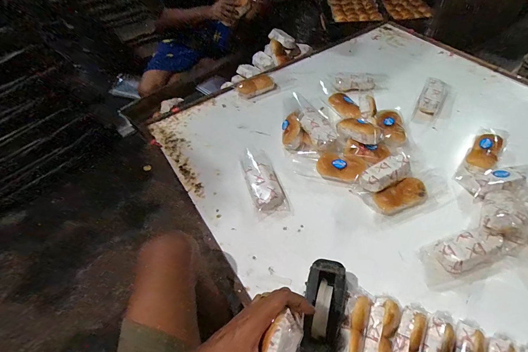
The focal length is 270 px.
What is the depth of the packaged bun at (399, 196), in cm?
69.9
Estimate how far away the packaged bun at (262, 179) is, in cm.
76.0
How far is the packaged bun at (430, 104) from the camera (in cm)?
93.5
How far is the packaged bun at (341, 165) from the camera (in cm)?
76.3
